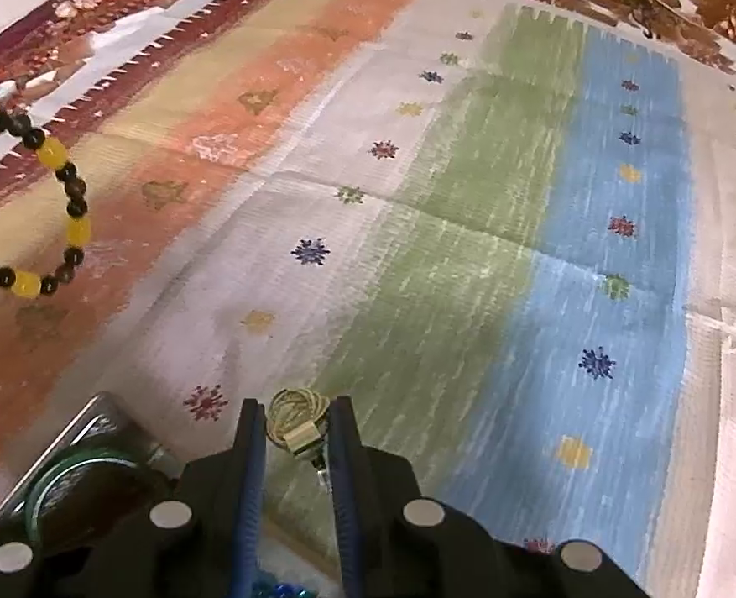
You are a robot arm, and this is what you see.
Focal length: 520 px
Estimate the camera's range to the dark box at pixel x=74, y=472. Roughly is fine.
192 millimetres.

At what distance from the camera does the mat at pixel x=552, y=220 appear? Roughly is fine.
347 millimetres.

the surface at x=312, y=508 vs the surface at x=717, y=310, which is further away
The surface at x=717, y=310.

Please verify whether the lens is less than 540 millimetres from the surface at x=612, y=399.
Yes.

